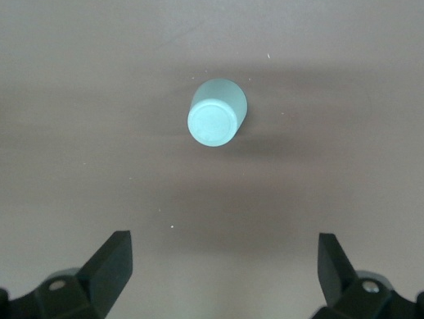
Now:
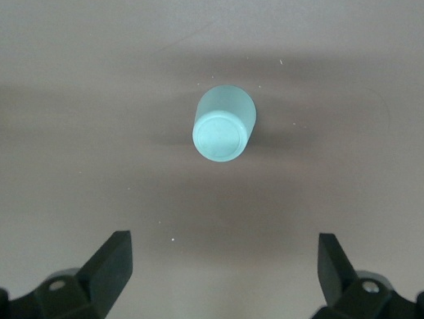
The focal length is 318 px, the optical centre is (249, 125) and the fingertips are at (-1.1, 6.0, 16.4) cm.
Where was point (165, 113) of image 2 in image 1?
[163, 106]
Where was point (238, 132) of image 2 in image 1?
[229, 118]
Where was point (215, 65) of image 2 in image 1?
[208, 60]
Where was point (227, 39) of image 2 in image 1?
[219, 36]
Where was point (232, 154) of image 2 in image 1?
[224, 139]
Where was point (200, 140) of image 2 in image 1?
[194, 126]
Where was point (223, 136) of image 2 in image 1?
[215, 122]
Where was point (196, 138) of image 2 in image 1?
[191, 124]
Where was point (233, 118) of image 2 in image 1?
[225, 106]
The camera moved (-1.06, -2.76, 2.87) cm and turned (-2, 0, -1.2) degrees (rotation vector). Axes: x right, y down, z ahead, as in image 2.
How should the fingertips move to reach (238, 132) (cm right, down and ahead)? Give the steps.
Match in image 1: (229, 118)
Lens distortion: small
Corrected for the turn = (229, 118) rotated by (2, 0, 1.2) degrees = (229, 106)
Shift in y = 106 − 132 = -26 px
Pixels from centre = 106 − 125 = -19 px
Depth = (focal length × move down − pixels from centre × move ahead) ÷ shift = (318 × (-2.76) − (-19) × 2.87) ÷ (-26) = (-877.68 − (-54.53)) ÷ (-26) = -823.15 ÷ (-26) = 31.7 cm
Right of the camera = (x − centre x) × depth ÷ focal length = (238 − 249) × 31.7 ÷ 318 = -1.1 cm
Down from the camera = (y − centre y) × depth ÷ focal length = (132 − 125) × 31.7 ÷ 318 = 0.7 cm
From the fingertips = (right, down, depth) − fingertips = (-1.1, 0.7, 31.7) − (-1.1, 6.0, 16.4) = (0.0, -5.3, 15.3) cm
If I closed now, would that point be between the fingertips? no
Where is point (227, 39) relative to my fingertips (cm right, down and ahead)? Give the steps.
Match in image 1: (219, 36)
Lens distortion: small
Corrected for the turn = (219, 36) rotated by (2, 0, 1.2) degrees = (221, 23)
Shift in y = 23 − 39 = -16 px
Pixels from centre = 23 − 125 = -102 px
Depth = (focal length × move down − pixels from centre × move ahead) ÷ shift = (318 × (-2.76) − (-102) × 2.87) ÷ (-16) = (-877.68 − (-292.74)) ÷ (-16) = -584.94 ÷ (-16) = 36.6 cm
Right of the camera = (x − centre x) × depth ÷ focal length = (227 − 249) × 36.6 ÷ 318 = -2.5 cm
Down from the camera = (y − centre y) × depth ÷ focal length = (39 − 125) × 36.6 ÷ 318 = -9.9 cm
From the fingertips = (right, down, depth) − fingertips = (-2.5, -9.9, 36.6) − (-1.1, 6.0, 16.4) = (-1.4, -15.9, 20.2) cm
If I closed now, would that point be between the fingertips? no
